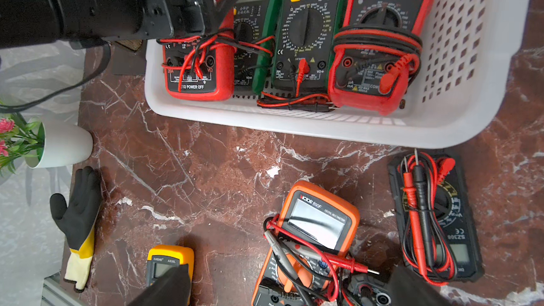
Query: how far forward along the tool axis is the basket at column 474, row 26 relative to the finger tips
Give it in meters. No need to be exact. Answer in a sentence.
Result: The remaining forward travel before the fingers are even with the basket at column 474, row 26 is 0.12m.
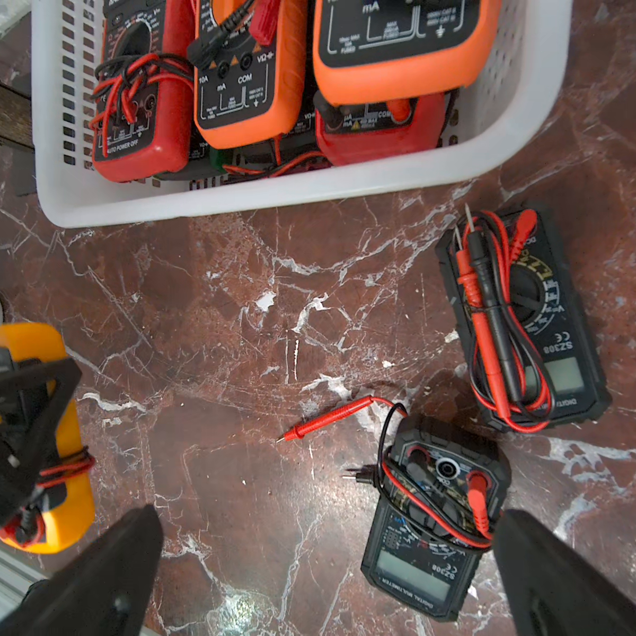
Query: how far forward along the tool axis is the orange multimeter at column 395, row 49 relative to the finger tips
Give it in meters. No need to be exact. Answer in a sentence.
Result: The remaining forward travel before the fingers are even with the orange multimeter at column 395, row 49 is 0.11m.
